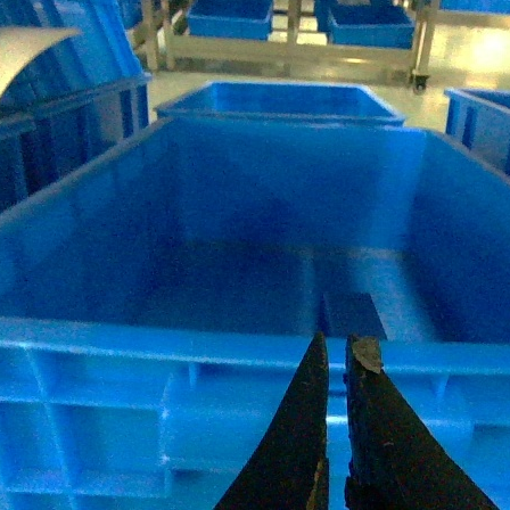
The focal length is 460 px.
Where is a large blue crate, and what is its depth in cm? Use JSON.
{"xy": [309, 103], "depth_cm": 94.0}
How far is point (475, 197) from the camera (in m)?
0.391
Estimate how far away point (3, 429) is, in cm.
16.9
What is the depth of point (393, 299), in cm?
48.3
